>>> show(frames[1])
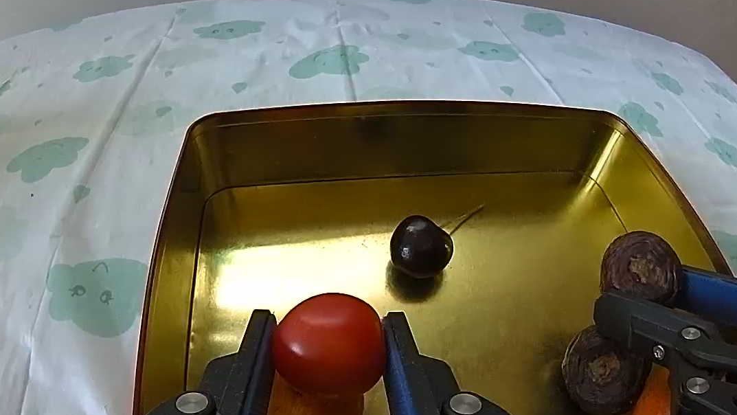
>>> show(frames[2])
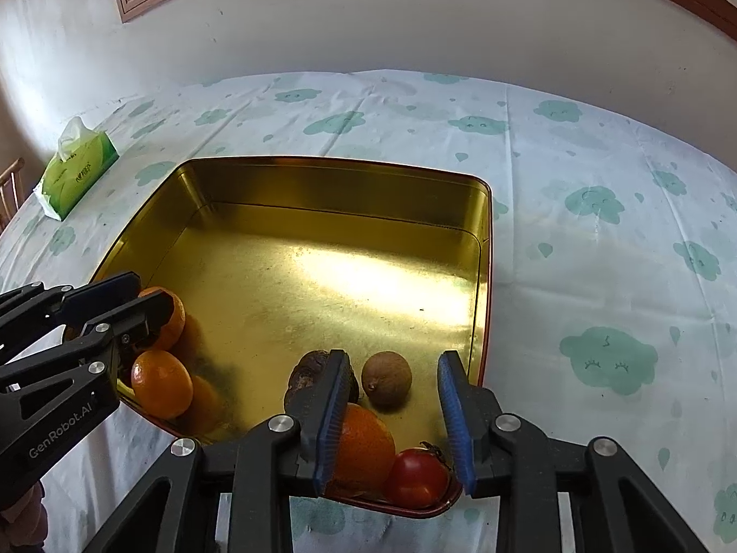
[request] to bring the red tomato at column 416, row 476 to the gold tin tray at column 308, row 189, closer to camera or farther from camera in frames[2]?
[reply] farther
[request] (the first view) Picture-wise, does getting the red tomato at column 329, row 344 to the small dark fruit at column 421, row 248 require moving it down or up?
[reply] up
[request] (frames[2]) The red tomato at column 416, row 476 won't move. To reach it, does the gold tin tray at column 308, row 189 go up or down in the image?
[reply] down
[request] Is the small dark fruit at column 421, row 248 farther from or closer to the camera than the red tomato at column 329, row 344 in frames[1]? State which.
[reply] farther
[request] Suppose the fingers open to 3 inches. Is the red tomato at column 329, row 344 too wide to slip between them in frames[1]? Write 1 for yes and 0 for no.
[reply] 0
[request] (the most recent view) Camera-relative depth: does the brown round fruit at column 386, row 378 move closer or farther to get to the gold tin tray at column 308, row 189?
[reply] farther
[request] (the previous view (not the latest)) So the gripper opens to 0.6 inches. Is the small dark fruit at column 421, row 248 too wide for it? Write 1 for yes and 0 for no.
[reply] 1
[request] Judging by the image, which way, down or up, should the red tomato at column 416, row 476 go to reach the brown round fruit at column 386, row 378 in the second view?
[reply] up
